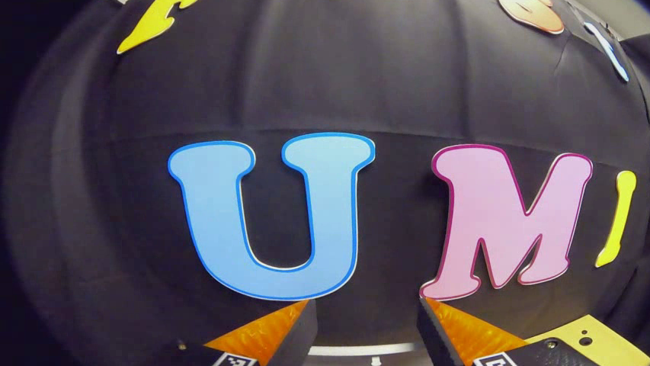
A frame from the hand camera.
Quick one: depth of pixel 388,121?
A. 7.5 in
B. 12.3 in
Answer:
B. 12.3 in
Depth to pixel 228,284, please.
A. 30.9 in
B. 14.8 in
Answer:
B. 14.8 in
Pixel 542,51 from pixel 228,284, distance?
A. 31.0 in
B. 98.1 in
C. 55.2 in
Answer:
A. 31.0 in
